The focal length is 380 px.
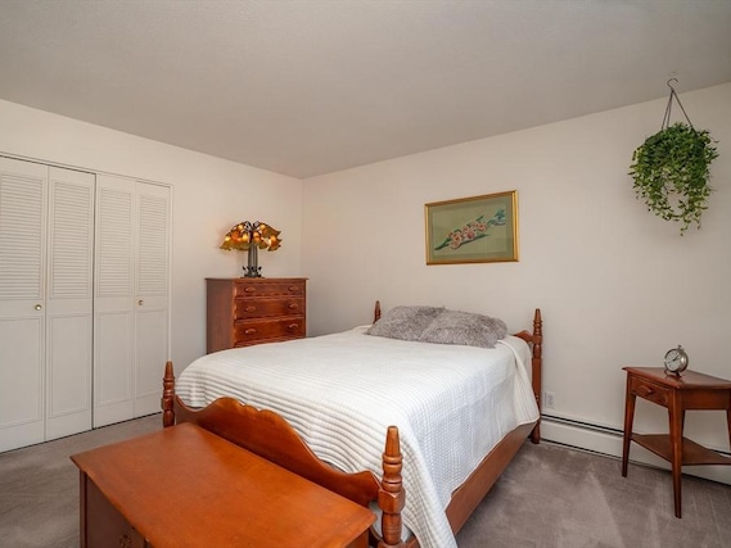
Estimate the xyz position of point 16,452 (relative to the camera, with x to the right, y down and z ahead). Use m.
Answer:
(-2.42, 1.24, 2.57)

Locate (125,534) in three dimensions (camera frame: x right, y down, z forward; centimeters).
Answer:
(-78, 85, 122)

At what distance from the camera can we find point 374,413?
1.40 metres

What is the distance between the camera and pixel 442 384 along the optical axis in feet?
5.70

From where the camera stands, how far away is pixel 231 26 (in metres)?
1.83

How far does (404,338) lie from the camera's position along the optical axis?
9.81 ft

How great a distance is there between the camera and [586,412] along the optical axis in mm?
2891

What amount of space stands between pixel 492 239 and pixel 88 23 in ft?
9.83

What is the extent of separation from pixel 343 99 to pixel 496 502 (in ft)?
8.58

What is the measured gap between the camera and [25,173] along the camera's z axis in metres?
2.67

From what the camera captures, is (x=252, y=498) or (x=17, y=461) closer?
(x=252, y=498)

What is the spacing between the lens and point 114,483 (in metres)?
1.32

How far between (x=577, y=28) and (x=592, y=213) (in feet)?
4.57

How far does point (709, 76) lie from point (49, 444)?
500cm

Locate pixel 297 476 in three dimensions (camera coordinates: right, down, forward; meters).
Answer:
(-0.25, 0.75, 1.41)

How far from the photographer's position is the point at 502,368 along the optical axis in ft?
7.74

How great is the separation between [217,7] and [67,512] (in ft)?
8.46

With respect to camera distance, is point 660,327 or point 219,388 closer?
point 219,388

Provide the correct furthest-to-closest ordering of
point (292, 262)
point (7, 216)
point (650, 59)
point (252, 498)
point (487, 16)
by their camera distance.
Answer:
point (292, 262)
point (7, 216)
point (650, 59)
point (487, 16)
point (252, 498)

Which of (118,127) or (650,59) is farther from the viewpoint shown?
(118,127)

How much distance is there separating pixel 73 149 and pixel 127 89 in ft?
2.93

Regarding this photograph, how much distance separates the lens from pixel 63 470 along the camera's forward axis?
7.64 ft

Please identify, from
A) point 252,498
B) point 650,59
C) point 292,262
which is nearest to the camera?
point 252,498
